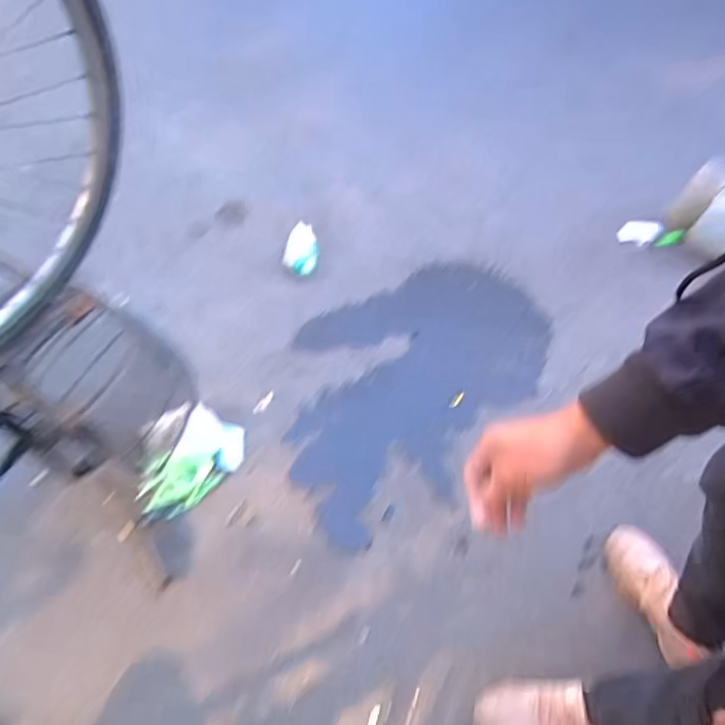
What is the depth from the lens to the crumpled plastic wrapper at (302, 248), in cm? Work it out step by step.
Edges: (301, 220), (300, 276)
Real size across the view ≈ 15.6 cm
Size in pixels = sqrt((301 - 300)^2 + (276 - 220)^2) = 56 px
Focal length ≈ 550 px
Depth = focal length * real size / size in pixels = 550 * 15.6 / 56 = 153.2 cm
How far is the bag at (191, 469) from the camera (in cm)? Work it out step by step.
Edges: (185, 403), (185, 512)
Real size across the view ≈ 23.2 cm
Size in pixels = 512 - 403 = 109 px
Depth = focal length * real size / size in pixels = 550 * 23.2 / 109 = 117.1 cm
